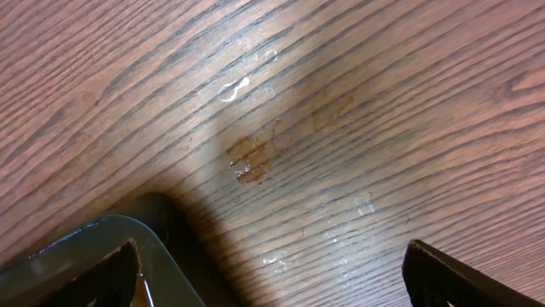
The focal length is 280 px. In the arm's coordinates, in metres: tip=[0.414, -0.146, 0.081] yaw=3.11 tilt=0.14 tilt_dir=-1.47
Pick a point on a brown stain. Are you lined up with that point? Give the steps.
Brown stain: pixel (249, 160)
Going straight down, the gripper lands at: (273, 169)
Gap right in the picture ≈ -0.015 m
Gap up in the picture ≈ 0.006 m
Picture right, in the arm's axes = (cos(yaw), sin(yaw)) = (cos(3.11), sin(3.11)) = (-1.000, 0.032)
Picture up, in the arm's axes = (-sin(yaw), cos(yaw)) = (-0.032, -1.000)
Move = gap right * picture right + gap up * picture up = -0.015 * (-1.000, 0.032) + 0.006 * (-0.032, -1.000) = (0.015, -0.006) m
Goal = tip + move = (0.414, -0.146) + (0.015, -0.006) = (0.429, -0.152) m
Distance to move = sqrt(0.015^2 + (-0.006)^2) = 0.016 m
Lined up (within 0.02 m)? 0.016 < 0.02, so yes
